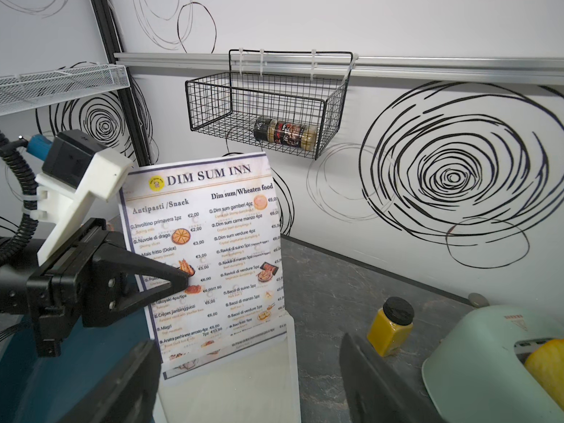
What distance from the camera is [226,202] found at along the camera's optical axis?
0.743ft

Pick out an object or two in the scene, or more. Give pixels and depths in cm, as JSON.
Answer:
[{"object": "jar", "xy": [285, 132], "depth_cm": 41.1}]

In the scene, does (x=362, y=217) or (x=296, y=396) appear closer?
(x=296, y=396)

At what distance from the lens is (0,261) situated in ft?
0.496

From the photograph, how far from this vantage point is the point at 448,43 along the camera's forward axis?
1.387ft

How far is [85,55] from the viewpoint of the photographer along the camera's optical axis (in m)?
0.602

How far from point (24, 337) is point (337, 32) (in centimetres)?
76.7

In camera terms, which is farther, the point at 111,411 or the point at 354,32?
the point at 354,32

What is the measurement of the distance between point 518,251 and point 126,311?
0.677 metres

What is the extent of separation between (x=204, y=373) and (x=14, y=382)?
1.232ft

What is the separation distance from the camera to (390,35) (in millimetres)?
442

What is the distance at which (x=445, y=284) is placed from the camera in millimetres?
624

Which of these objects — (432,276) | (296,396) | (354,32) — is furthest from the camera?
(432,276)

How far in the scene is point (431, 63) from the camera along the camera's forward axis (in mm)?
418

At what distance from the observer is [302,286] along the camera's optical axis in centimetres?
58.4

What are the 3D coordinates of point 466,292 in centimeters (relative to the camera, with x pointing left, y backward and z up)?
(-40.7, -61.3, -16.9)

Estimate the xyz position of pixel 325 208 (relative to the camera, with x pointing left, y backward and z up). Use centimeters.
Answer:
(-10.8, -66.7, 0.9)

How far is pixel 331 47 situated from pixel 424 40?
0.493 ft
